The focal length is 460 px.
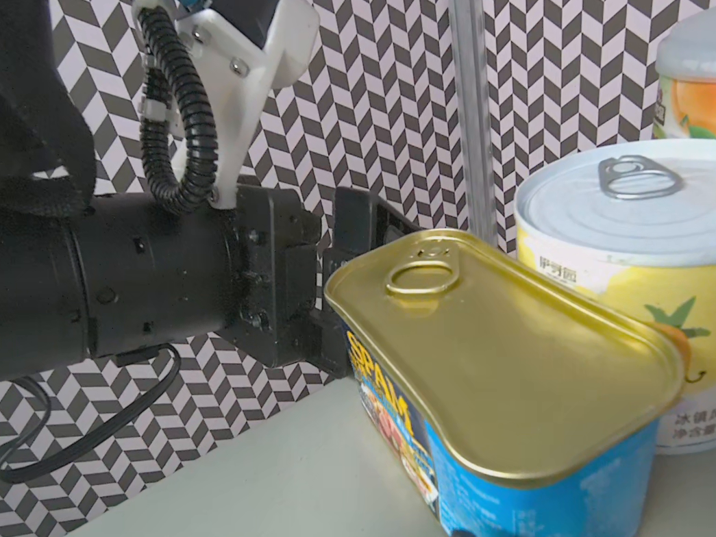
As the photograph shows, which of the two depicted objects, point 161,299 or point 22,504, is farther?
point 22,504

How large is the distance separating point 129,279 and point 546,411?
13.8cm

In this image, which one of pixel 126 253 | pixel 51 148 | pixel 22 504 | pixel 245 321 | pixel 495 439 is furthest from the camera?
pixel 22 504

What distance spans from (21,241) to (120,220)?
0.030 metres

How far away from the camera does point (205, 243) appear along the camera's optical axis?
17.9 centimetres

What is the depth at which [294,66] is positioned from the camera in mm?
202

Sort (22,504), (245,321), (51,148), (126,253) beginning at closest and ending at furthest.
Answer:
(51,148), (126,253), (245,321), (22,504)

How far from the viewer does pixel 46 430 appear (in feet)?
1.672

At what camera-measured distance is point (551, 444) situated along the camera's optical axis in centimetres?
8.9

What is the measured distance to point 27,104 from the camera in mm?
125

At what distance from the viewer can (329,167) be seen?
628 mm

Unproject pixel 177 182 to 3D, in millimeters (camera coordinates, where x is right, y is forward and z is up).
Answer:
(-67, 174, 29)

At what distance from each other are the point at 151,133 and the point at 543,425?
0.163 meters

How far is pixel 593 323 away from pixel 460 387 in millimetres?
38

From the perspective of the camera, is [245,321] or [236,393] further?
[236,393]

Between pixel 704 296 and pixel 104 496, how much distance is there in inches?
26.30

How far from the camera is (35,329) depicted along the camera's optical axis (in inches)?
5.65

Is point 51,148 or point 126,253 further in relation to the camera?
point 126,253

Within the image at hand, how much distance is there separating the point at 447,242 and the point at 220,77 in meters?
0.109

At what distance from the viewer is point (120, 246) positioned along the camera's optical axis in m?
0.158

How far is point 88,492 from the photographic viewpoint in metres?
0.548

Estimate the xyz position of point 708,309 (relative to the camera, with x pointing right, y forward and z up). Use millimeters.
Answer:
(83, 110, -9)

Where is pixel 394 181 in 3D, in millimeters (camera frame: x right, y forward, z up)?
(58, 690, 116)
